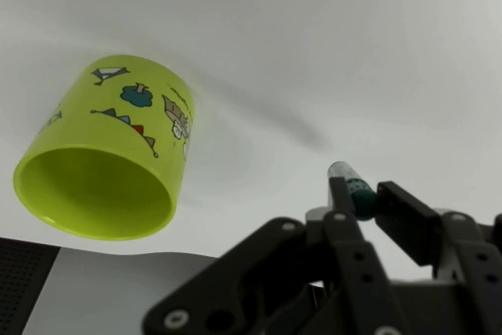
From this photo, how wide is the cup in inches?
I'd put it at 3 inches.

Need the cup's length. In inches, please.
5 inches, roughly.

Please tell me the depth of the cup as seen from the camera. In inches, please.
Estimated at 8 inches.

